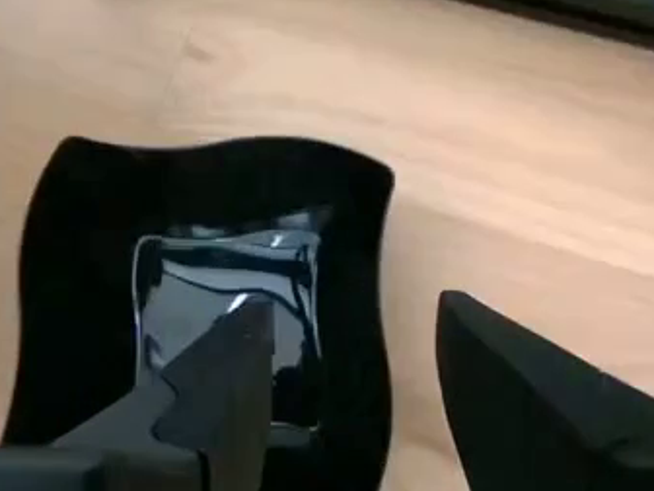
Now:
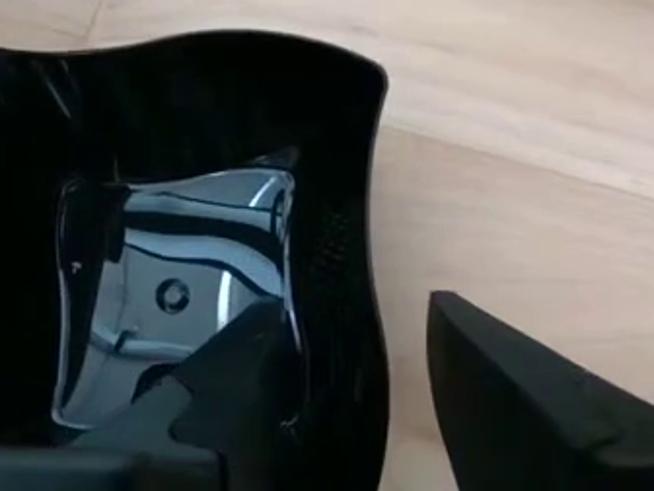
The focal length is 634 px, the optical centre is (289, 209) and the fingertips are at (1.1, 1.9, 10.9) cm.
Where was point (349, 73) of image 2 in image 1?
[368, 171]
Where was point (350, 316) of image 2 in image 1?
[367, 351]
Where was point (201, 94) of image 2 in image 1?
[253, 178]
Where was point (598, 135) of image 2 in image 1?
[556, 210]
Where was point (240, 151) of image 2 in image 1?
[281, 216]
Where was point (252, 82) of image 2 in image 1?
[295, 172]
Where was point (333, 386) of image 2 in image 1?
[355, 404]
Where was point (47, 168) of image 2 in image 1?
[132, 226]
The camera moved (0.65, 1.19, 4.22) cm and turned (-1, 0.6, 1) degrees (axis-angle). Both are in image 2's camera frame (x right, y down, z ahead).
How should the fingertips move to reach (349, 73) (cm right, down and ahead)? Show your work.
In image 1: (368, 171)
Lens distortion: small
With the camera's turn undone = (368, 171) rotated by (1, -0.6, -1) degrees = (361, 159)
Parallax in y = 159 - 73 = 86 px
Pixels from centre = 159 - 209 = -50 px
Depth = (focal length * move down - pixels from centre * move ahead) / parallax = (634 * 1.19 - (-50) * 4.22) / 86 = (754.46 - (-211)) / 86 = 965.46 / 86 = 11.2 cm
Right of the camera = (x - centre x) * depth / focal length = (349 - 289) * 11.2 / 634 = 1.1 cm
Down from the camera = (y - centre y) * depth / focal length = (73 - 209) * 11.2 / 634 = -2.4 cm
From the fingertips = (right, down, depth) - fingertips = (1.1, -2.4, 11.2) - (1.1, 1.9, 10.9) = (0.0, -4.3, 0.3) cm
If I closed now, would that point be between the fingertips? no
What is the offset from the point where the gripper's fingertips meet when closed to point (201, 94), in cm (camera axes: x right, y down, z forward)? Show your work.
In image 1: (253, 178)
Lens distortion: small
With the camera's turn undone = (253, 178) rotated by (1, -0.6, -1) degrees = (246, 168)
Parallax in y = 168 - 94 = 74 px
Pixels from centre = 168 - 209 = -41 px
Depth = (focal length * move down - pixels from centre * move ahead) / parallax = (634 * 1.19 - (-41) * 4.22) / 74 = (754.46 - (-173.02)) / 74 = 927.48 / 74 = 12.5 cm
Right of the camera = (x - centre x) * depth / focal length = (201 - 289) * 12.5 / 634 = -1.7 cm
Down from the camera = (y - centre y) * depth / focal length = (94 - 209) * 12.5 / 634 = -2.3 cm
From the fingertips = (right, down, depth) - fingertips = (-1.7, -2.3, 12.5) - (1.1, 1.9, 10.9) = (-2.8, -4.2, 1.6) cm
If I closed now, would that point be between the fingertips? no
